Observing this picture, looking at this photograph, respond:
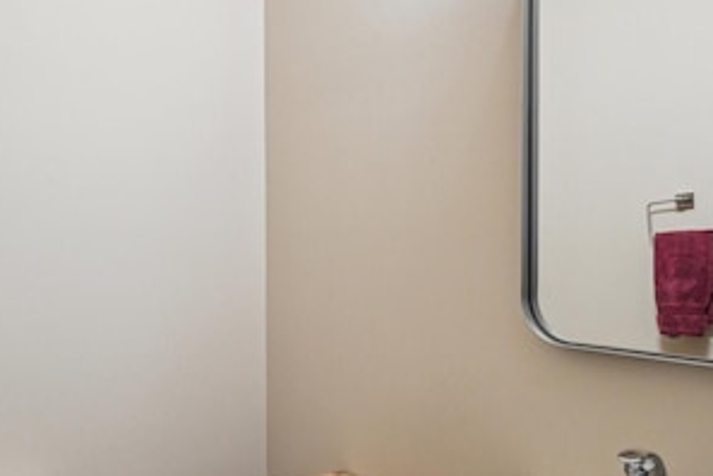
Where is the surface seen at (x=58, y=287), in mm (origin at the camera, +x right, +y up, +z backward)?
(-714, -117, -1335)

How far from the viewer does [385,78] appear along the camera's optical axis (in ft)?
4.28

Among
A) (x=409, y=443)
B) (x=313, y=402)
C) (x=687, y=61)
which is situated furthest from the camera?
(x=313, y=402)

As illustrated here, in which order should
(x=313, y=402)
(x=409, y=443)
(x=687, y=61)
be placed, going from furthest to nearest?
(x=313, y=402) → (x=409, y=443) → (x=687, y=61)

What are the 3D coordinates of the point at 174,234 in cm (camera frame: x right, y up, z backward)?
(-49, 1, -151)

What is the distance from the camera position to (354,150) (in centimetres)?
138

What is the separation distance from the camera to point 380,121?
1.31 m

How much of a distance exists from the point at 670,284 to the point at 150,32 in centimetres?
127

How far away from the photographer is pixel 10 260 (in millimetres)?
1271

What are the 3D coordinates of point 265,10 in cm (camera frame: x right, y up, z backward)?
(-27, 64, -170)

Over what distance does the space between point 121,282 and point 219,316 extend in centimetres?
29

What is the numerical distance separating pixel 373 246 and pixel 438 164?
24 cm

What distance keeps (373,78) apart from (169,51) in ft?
1.86

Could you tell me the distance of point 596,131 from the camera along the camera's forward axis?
97 cm

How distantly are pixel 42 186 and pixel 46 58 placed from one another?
0.98 feet

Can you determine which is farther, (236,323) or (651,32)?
(236,323)

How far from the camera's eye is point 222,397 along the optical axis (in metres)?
1.59

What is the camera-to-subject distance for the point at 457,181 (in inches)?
45.4

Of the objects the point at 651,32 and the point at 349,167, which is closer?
the point at 651,32

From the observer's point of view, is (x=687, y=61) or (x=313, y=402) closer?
(x=687, y=61)

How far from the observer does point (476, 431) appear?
3.65ft

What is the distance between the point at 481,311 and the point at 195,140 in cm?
88

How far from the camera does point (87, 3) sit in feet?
4.57
